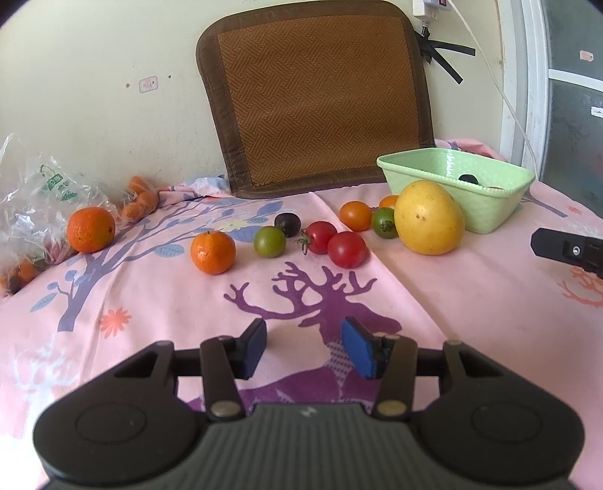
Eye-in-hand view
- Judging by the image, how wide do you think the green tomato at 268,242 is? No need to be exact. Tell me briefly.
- 1 in or so.
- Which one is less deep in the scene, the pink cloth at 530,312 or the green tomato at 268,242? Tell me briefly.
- The pink cloth is nearer the lens.
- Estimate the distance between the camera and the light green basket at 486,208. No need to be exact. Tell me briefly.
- I'd say 9 in.
